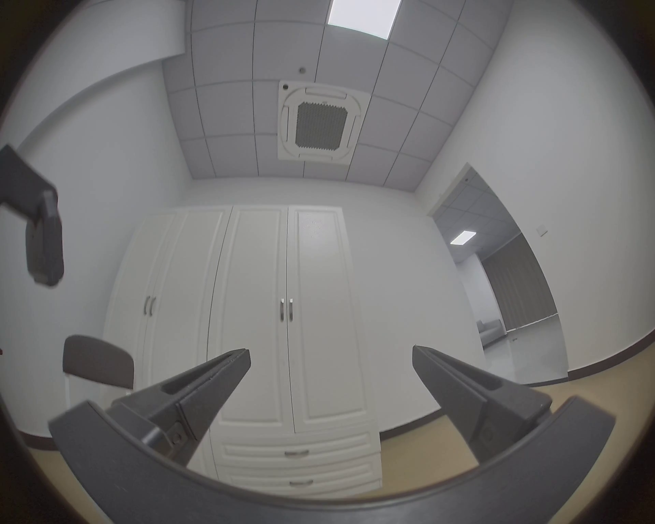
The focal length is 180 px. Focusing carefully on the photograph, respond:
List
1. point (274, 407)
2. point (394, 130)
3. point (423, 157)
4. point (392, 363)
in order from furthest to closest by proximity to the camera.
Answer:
point (423, 157) > point (394, 130) > point (392, 363) > point (274, 407)

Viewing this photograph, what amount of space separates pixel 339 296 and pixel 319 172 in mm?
1940

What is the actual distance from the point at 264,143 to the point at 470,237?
5224mm

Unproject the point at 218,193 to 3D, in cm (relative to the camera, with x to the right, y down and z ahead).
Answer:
(-135.7, -85.9, 190.9)

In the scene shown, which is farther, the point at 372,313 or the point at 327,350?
the point at 372,313

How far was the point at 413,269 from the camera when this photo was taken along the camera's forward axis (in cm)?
184.1

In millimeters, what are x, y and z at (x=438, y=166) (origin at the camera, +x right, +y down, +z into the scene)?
(1581, -1359, 2080)

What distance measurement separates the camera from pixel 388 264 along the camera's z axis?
5.927 feet

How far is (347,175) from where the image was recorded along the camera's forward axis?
2359mm

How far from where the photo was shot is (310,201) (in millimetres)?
2067

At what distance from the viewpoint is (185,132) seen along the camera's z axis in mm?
1378

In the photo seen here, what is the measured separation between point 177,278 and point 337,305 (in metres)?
0.937

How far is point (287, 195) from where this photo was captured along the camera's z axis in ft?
6.769

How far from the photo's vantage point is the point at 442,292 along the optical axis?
1774mm

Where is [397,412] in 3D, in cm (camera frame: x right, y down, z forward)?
(57.0, 122.3, 111.9)

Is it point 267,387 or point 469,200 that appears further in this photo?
point 469,200

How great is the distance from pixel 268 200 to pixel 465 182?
3.165 meters

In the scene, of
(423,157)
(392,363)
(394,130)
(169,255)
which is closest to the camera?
(169,255)

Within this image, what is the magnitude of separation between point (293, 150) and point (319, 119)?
1.637 ft

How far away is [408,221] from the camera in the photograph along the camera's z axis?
2.242m

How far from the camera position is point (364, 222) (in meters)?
2.050

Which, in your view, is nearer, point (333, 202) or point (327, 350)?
point (327, 350)

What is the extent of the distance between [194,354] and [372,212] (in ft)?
7.248
